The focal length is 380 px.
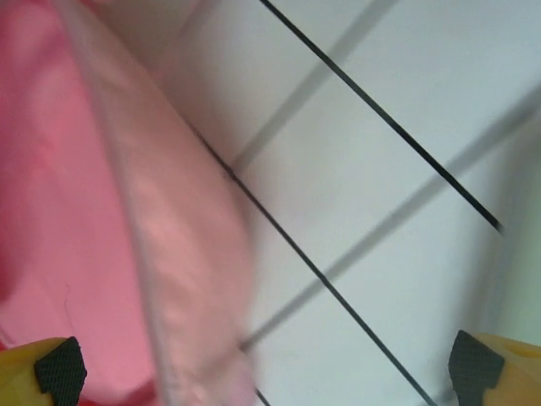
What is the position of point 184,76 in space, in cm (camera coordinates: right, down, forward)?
(-6.6, -9.6, 29.0)

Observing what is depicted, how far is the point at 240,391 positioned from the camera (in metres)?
0.29

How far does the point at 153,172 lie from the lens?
0.20 meters

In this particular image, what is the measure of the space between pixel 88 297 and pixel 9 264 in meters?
0.09

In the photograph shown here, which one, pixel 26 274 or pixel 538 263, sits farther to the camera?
pixel 26 274

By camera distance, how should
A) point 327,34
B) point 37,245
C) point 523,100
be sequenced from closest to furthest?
point 523,100
point 327,34
point 37,245

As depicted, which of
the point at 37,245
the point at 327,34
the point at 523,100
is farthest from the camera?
the point at 37,245

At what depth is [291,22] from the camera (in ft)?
0.84

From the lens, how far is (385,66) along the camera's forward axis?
9.26 inches

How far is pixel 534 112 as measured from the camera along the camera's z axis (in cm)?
20.8

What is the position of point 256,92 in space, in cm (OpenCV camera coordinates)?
(-1.0, -7.7, 26.8)

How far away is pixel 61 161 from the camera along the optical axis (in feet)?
0.90

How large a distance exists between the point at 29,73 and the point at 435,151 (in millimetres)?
277

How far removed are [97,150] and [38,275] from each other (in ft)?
0.40

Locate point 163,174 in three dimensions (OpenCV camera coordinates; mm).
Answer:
(-58, -15, 205)

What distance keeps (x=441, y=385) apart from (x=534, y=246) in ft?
0.32

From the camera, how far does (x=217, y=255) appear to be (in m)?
0.23

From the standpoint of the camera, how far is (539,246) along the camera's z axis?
0.691ft

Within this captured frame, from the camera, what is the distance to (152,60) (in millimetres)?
300

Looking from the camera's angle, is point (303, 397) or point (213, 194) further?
point (303, 397)

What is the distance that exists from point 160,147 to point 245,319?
14.5 centimetres

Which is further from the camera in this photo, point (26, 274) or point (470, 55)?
point (26, 274)

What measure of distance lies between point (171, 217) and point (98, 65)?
0.284 ft
